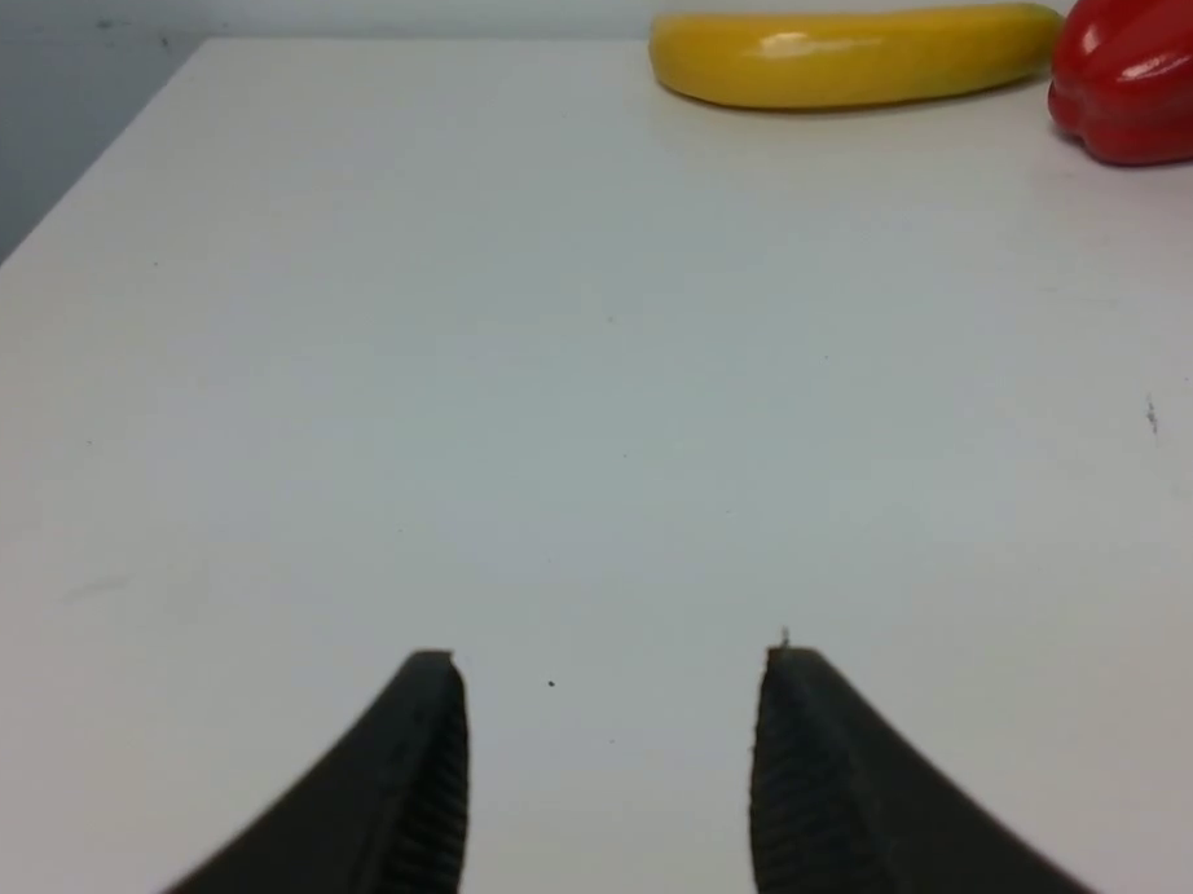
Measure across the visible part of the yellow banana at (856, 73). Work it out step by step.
Physical size ≈ 3.7 cm
Edge pixels: (855, 13), (858, 109)
Apparent size = √((858 - 855)² + (109 - 13)²) = 96 px
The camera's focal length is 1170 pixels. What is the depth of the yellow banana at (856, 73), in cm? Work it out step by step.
Depth = focal length × physical size / apparent size = 1170 × 3.7 / 96 = 45.1 cm
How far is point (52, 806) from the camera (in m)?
0.26
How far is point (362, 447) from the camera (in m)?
0.34
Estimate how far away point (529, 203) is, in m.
0.44
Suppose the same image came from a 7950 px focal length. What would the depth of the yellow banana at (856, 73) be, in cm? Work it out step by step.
Depth = focal length × physical size / apparent size = 7950 × 3.7 / 96 = 306.4 cm
